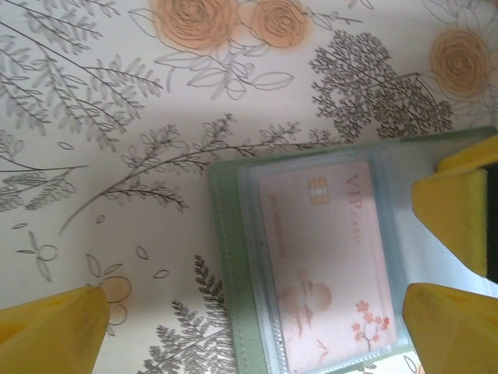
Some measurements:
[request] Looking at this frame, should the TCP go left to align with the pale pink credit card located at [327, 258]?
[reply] No.
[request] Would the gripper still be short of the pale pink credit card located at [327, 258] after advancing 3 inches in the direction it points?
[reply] No.
